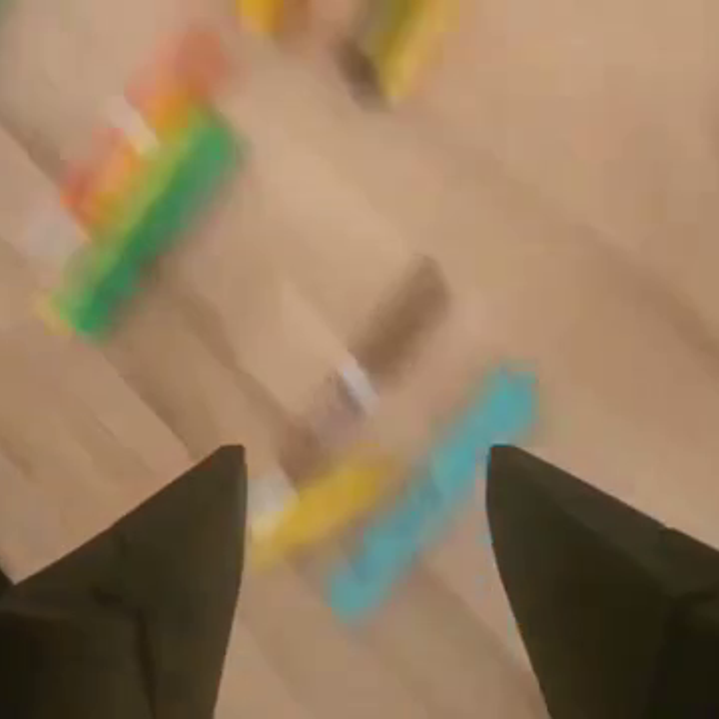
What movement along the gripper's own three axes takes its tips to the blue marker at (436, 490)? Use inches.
1.6 inches right / 3.3 inches down / 5.1 inches forward.

